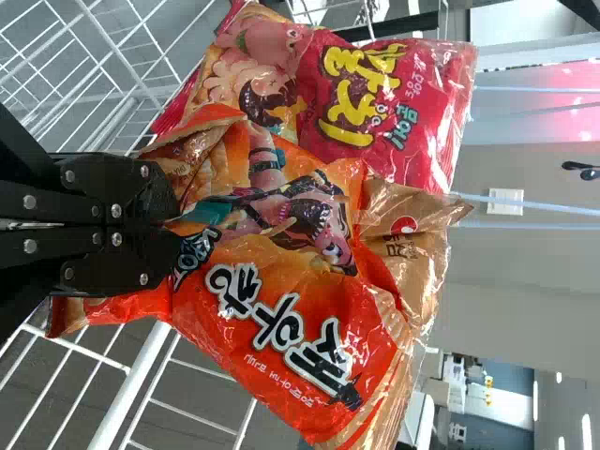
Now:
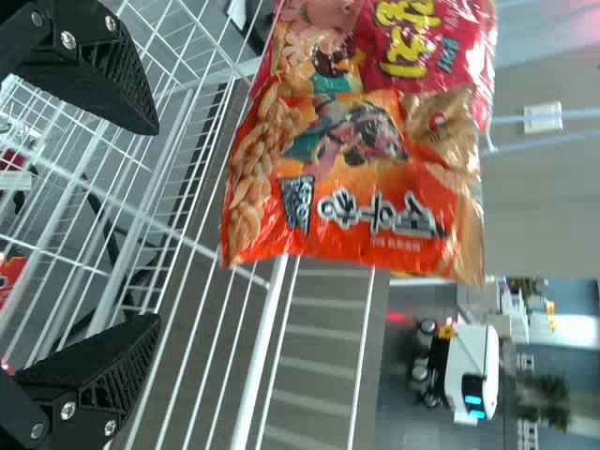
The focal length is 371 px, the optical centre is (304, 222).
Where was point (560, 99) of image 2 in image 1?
[523, 187]
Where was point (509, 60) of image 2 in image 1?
[477, 140]
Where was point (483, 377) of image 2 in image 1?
[413, 446]
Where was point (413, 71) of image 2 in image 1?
[356, 138]
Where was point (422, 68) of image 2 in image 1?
[367, 137]
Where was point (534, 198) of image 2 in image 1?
[486, 279]
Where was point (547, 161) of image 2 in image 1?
[502, 244]
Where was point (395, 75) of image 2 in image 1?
[333, 138]
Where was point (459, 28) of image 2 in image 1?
[422, 97]
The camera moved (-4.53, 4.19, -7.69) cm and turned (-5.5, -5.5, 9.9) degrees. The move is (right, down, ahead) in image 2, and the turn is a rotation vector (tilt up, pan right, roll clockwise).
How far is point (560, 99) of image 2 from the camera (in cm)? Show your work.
Match in image 1: (523, 187)
Lens distortion: small
With the camera's turn undone = (523, 187) rotated by (5.5, 5.5, -9.9) degrees = (565, 103)
Shift in x = 565 - 560 = 5 px, too small to triangulate
Depth ~ 136.6 cm
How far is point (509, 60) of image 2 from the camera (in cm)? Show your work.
Match in image 1: (477, 140)
Lens distortion: small
With the camera's turn undone = (477, 140) rotated by (5.5, 5.5, -9.9) degrees = (507, 62)
Shift in x = 507 - 509 = -2 px, too small to triangulate
Depth ~ 159.3 cm
